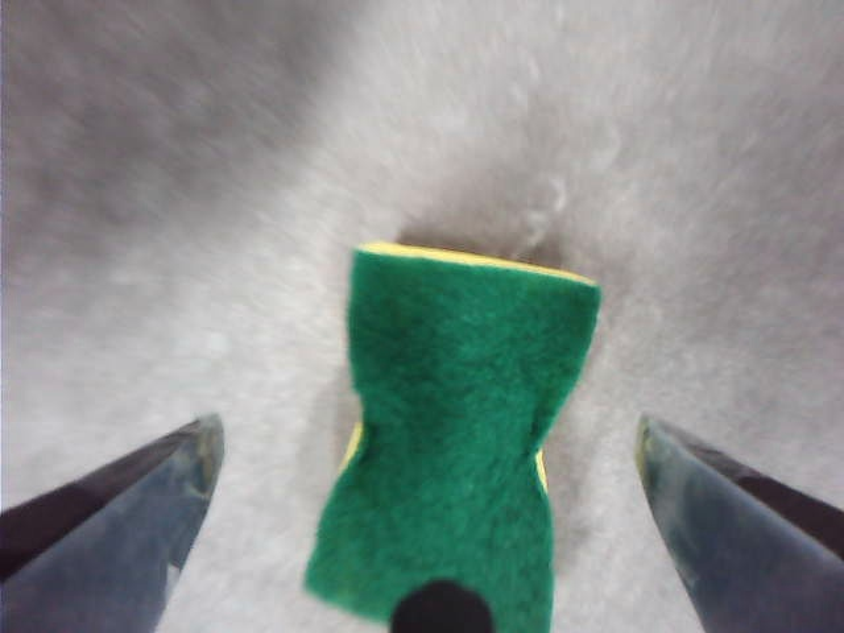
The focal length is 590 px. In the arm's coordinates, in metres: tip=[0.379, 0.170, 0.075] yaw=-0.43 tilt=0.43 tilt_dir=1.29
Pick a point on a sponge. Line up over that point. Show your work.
Sponge: at (470, 343)
Where the gripper would land: (436, 417)
Offset right in the picture ≈ 0.009 m
Offset up in the picture ≈ 0.019 m
Picture right, in the arm's axes = (cos(yaw), sin(yaw)) = (cos(-0.43), sin(-0.43)) = (0.909, -0.417)
Picture up, in the arm's axes = (-sin(yaw), cos(yaw)) = (0.417, 0.909)
Move = offset right × picture right + offset up × picture up = 0.009 × (0.909, -0.417) + 0.019 × (0.417, 0.909) = (0.016, 0.014) m
Target = tip + move = (0.379, 0.170) + (0.016, 0.014) = (0.395, 0.184) m
Length of the move = √(0.016² + 0.014²) = 0.021 m
Lined up before moving (within 0.02 m)? 0.021 ≥ 0.02, so no
